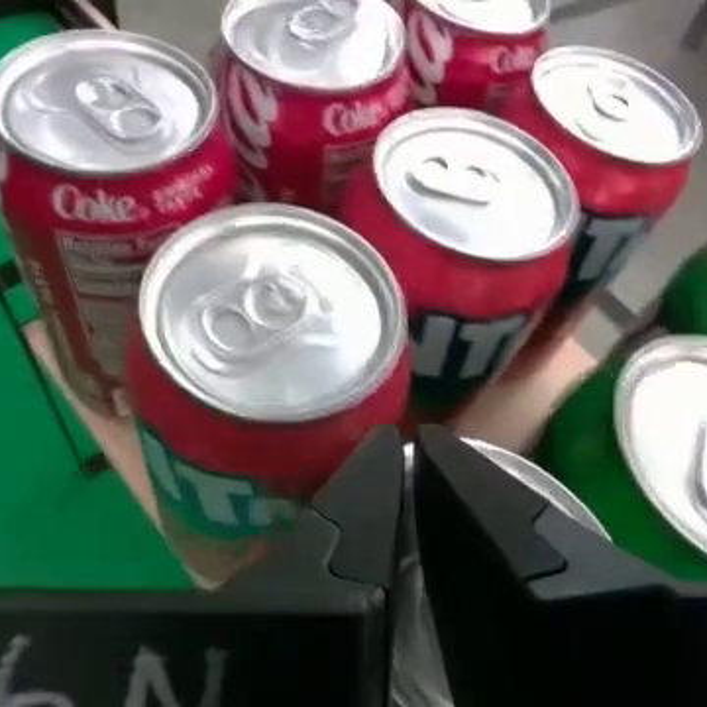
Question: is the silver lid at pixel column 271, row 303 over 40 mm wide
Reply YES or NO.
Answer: YES

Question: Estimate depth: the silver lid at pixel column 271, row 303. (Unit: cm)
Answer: Roughly 13.0 cm

